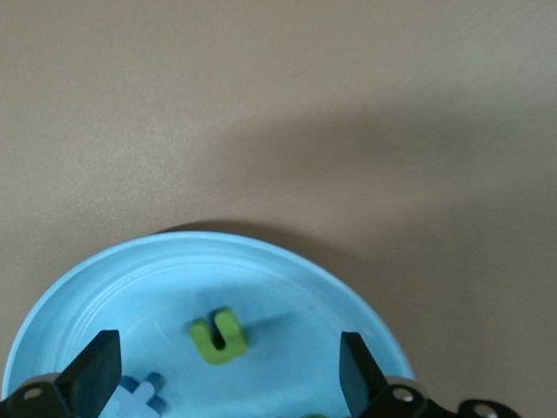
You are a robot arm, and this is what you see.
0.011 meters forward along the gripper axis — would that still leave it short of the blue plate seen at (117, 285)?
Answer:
yes
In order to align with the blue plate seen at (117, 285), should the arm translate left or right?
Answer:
left
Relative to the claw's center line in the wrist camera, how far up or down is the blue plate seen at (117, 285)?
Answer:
up by 0.024 meters
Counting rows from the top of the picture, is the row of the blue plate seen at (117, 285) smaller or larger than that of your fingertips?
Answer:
smaller
